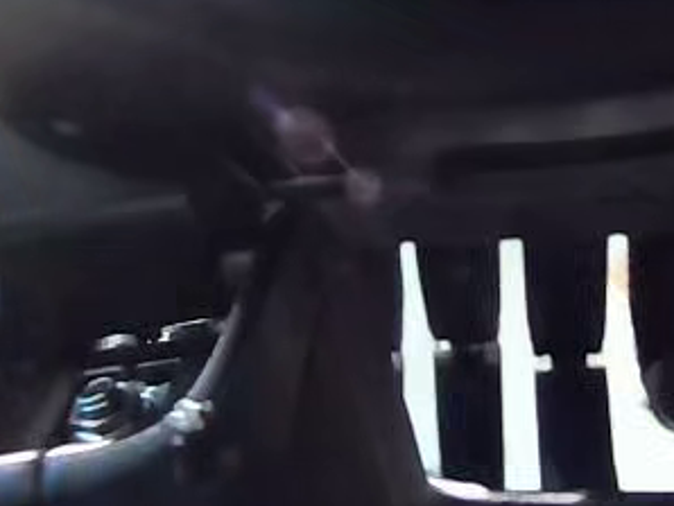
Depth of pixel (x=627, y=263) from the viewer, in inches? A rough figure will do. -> about 5 in
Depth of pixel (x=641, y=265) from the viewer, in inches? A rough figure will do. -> about 5 in
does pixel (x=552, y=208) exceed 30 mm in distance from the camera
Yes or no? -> yes
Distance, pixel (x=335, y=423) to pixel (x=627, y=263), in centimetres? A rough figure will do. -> about 8 cm
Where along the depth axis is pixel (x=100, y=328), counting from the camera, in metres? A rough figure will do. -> about 0.06 m
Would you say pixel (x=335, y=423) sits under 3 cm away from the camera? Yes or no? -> no
